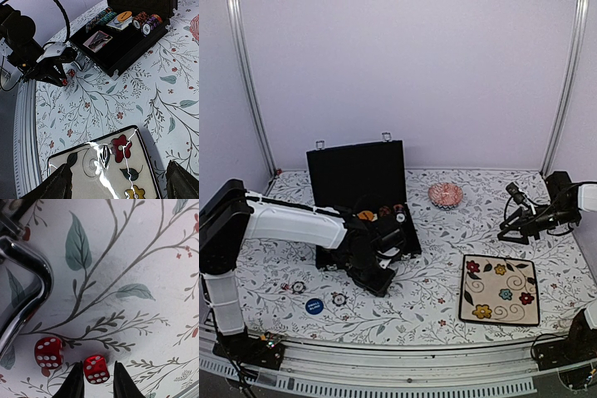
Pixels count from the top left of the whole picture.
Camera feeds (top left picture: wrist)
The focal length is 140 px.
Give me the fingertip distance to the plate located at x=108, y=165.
133 millimeters
